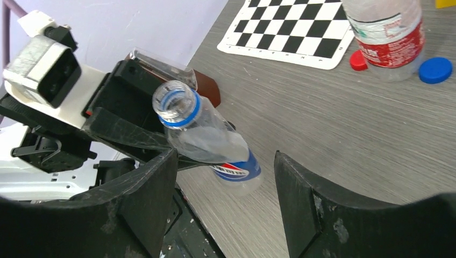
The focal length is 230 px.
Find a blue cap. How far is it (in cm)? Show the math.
Location: (436, 68)
Opposite edges: (431, 58), (439, 82)
Size in pixels = √((439 - 431)² + (82 - 58)²) = 25 px
Actual size ≈ 3.0 cm
Distance = focal length · actual size / size in pixels = 230 · 3.0 / 25 = 27.6 cm
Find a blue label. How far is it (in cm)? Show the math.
Location: (240, 171)
Opposite edges: (220, 177), (257, 161)
Size in pixels = √((257 - 220)² + (177 - 161)²) = 40 px
Actual size ≈ 4.2 cm
Distance = focal length · actual size / size in pixels = 230 · 4.2 / 40 = 24.1 cm
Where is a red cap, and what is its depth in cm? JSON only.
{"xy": [358, 64], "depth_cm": 33.7}
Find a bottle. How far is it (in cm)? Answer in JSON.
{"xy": [385, 21], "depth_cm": 21.5}
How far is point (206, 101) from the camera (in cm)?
17.3
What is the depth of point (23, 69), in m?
0.16
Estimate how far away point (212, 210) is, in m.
0.43
